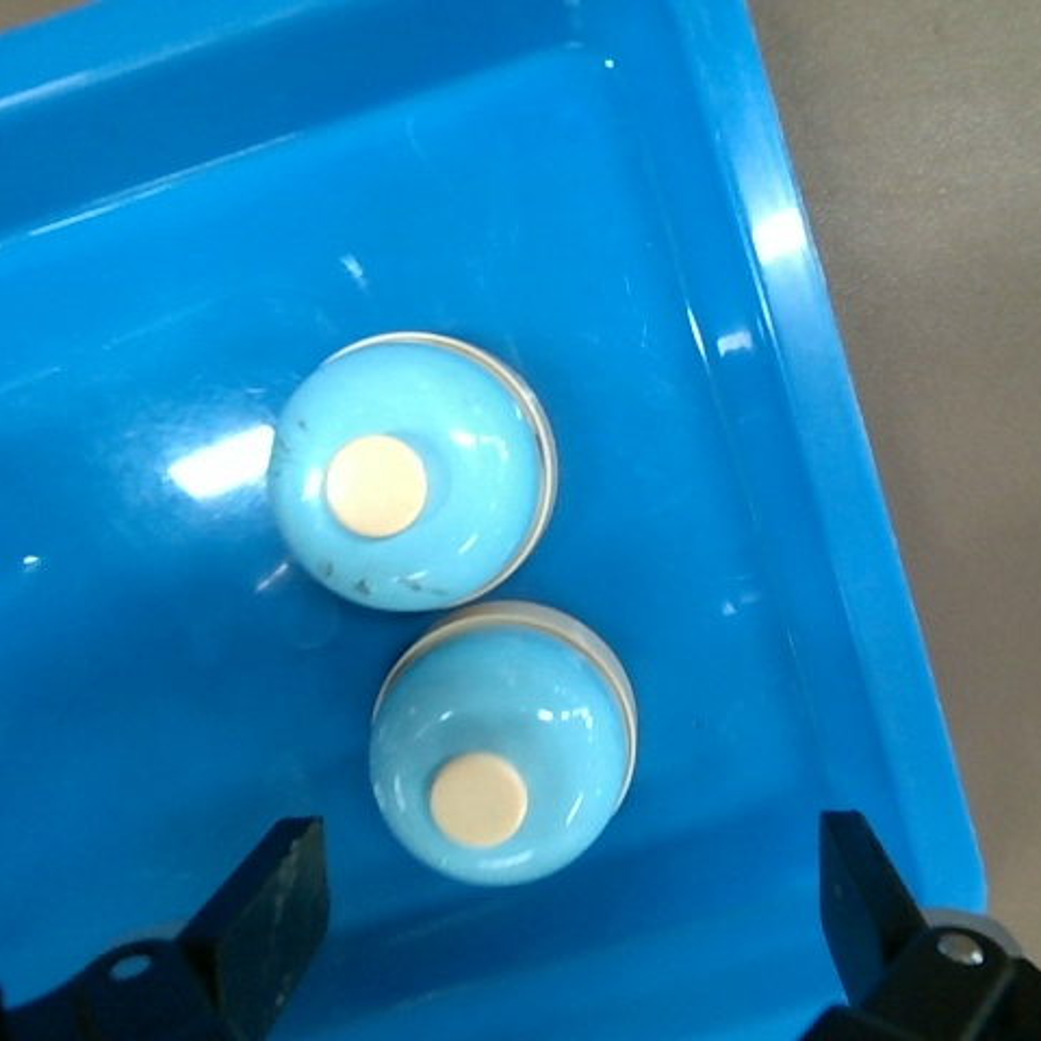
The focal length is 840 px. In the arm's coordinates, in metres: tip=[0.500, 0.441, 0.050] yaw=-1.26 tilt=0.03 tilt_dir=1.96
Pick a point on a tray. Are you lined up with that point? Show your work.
Tray: at (191, 196)
Spot straight below the gripper: (578, 795)
Offset right in the picture ≈ -0.091 m
Offset up in the picture ≈ 0.133 m
Picture right, in the arm's axes = (cos(yaw), sin(yaw)) = (cos(-1.26), sin(-1.26)) = (0.306, -0.952)
Picture up, in the arm's axes = (-sin(yaw), cos(yaw)) = (0.952, 0.306)
Move = offset right × picture right + offset up × picture up = -0.091 × (0.306, -0.952) + 0.133 × (0.952, 0.306) = (0.099, 0.127) m
New position = tip + move = (0.500, 0.441) + (0.099, 0.127) = (0.599, 0.568) m
Distance to move = √(0.099² + 0.127²) = 0.161 m
Lined up (within 0.02 m)? 0.161 ≥ 0.02, so no
